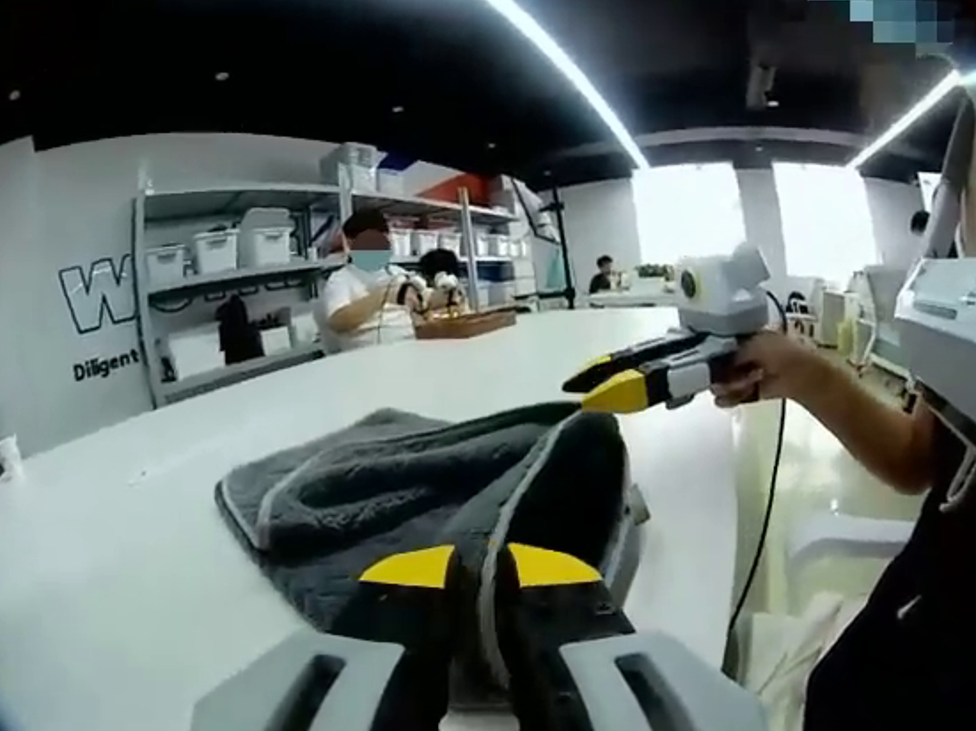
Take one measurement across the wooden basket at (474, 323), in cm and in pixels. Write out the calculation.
True size ~ 39.4 cm
Edges: (415, 333), (515, 318)
Apparent size = sqrt((515 - 415)**2 + (333 - 318)**2) = 101 px
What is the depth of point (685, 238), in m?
4.82
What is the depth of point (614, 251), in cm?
548.6
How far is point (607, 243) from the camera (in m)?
5.52
